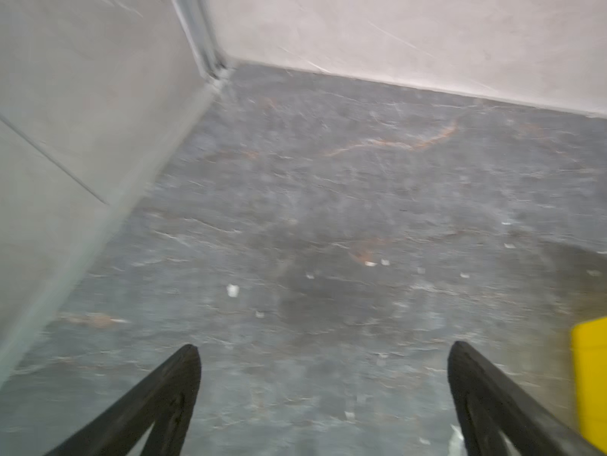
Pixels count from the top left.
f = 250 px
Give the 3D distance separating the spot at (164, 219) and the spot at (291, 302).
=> 16.6 cm
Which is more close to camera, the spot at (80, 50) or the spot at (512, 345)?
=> the spot at (512, 345)
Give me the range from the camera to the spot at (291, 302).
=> 23.3 cm
